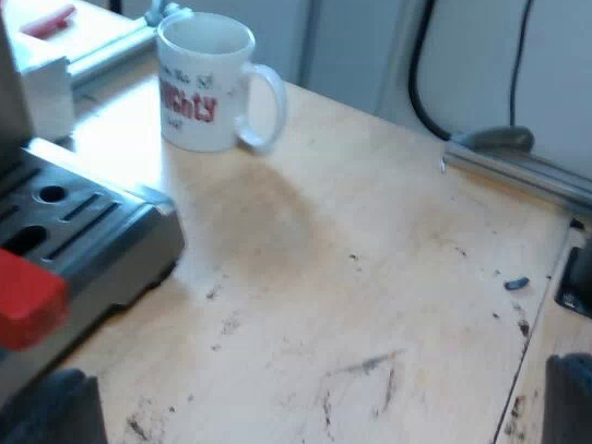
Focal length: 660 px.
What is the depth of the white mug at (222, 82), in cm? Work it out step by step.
Real size ~ 12.0 cm
Endpoints: (222, 15), (222, 150)
Size in pixels = 150 - 15 = 135 px
Depth = focal length * real size / size in pixels = 660 * 12.0 / 135 = 58.7 cm
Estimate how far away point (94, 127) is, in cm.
60.4
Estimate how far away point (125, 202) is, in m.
0.442
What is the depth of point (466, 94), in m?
1.454
